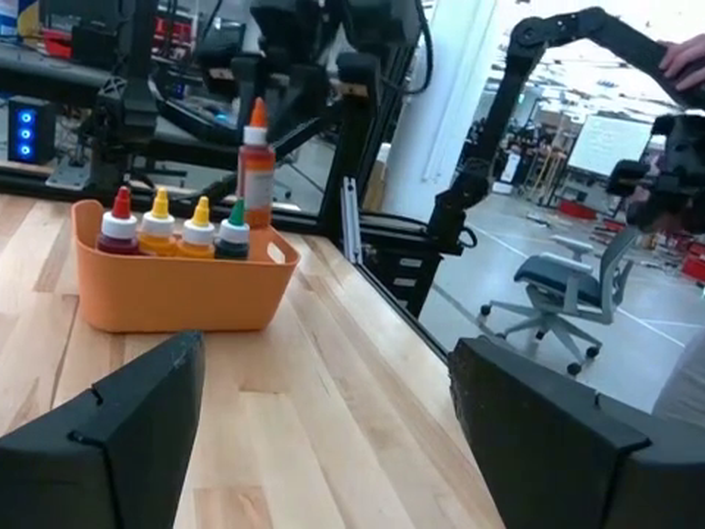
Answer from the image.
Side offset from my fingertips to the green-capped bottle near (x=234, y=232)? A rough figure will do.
Left by 6 cm
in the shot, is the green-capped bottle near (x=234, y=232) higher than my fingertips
Yes
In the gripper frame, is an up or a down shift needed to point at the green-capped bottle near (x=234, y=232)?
Down
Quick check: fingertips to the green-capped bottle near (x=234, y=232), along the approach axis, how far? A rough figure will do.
Approximately 34 cm
